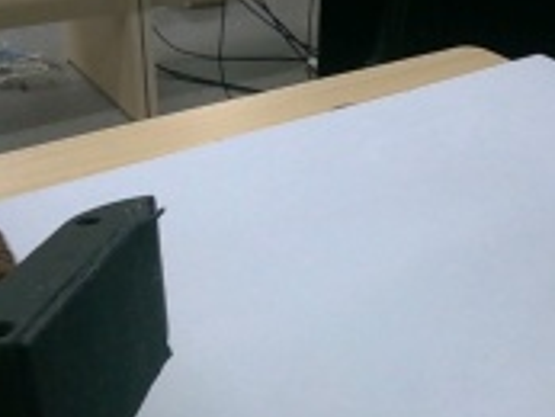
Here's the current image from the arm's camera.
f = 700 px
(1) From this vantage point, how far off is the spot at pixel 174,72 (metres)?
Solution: 2.10
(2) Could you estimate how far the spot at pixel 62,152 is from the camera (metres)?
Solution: 0.55
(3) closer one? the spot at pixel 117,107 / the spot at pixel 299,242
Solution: spot at pixel 299,242
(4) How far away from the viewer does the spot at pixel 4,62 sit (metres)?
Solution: 2.10
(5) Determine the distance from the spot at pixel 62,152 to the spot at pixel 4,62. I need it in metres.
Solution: 1.71
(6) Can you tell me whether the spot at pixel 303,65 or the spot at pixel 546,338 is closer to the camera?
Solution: spot at pixel 546,338
